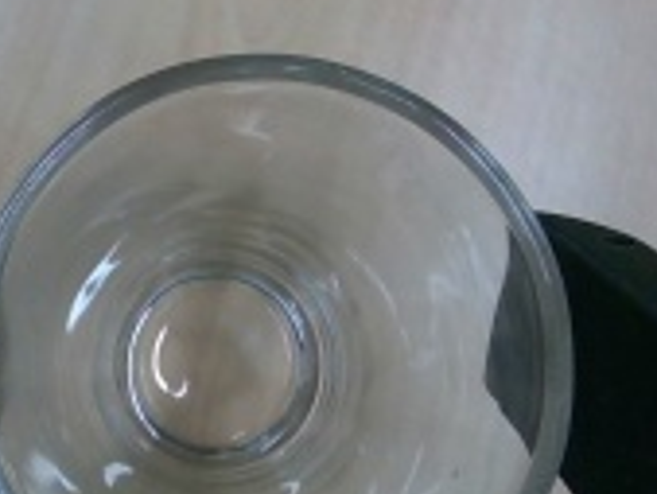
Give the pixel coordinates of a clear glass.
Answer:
(266,367)

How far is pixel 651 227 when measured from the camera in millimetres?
217

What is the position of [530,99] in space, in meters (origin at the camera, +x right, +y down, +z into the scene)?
(0.047, -0.036, 0.217)

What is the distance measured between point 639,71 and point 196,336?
0.127 meters

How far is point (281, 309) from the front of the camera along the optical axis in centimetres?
18.4

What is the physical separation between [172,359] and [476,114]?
3.71 inches

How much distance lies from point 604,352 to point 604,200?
131 mm

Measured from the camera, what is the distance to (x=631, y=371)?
88 mm

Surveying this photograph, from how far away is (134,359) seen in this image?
18.0 centimetres

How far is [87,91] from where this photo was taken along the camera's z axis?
0.646ft

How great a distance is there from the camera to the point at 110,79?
198mm

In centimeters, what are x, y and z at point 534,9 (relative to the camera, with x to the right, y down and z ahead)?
(4.9, -5.9, 22.0)

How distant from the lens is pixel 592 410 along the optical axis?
0.095 metres

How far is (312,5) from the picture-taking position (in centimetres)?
21.0
